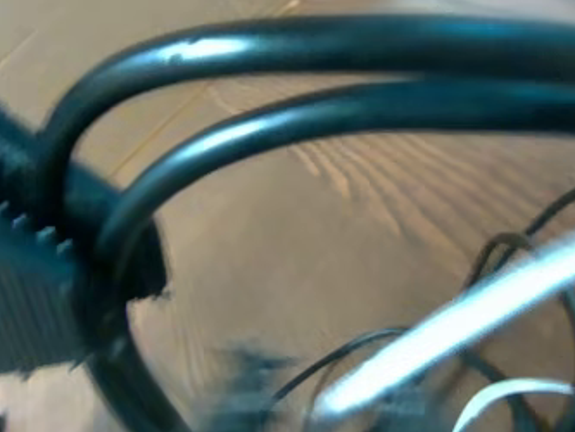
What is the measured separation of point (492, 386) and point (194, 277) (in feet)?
1.020

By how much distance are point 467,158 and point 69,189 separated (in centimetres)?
34.2

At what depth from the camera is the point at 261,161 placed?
0.585 metres

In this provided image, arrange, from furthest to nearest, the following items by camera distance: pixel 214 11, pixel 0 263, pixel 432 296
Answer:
pixel 214 11 > pixel 432 296 > pixel 0 263

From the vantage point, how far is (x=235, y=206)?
554mm

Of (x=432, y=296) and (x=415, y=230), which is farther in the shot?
(x=415, y=230)

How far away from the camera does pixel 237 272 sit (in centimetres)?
47.5

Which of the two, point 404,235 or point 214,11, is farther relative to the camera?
point 214,11

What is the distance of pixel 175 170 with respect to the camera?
7.3 cm

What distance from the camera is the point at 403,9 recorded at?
61.5 cm

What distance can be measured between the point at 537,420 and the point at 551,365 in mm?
27

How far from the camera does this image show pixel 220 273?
0.492m

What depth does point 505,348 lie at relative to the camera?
274mm

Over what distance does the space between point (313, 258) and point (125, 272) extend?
0.342 metres

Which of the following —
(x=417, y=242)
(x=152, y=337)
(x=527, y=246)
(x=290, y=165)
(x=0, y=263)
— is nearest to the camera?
(x=0, y=263)

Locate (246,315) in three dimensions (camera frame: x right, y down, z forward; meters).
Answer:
(-0.031, 0.075, 0.428)

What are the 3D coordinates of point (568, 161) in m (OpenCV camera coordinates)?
(0.167, -0.032, 0.323)

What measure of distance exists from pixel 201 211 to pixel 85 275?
1.728 feet

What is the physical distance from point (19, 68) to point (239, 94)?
12.36 inches

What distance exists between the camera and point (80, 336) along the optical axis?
76mm

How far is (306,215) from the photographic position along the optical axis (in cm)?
46.5

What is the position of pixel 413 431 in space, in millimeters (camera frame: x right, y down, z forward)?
(17, 29, 76)

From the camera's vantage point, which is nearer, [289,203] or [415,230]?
[415,230]
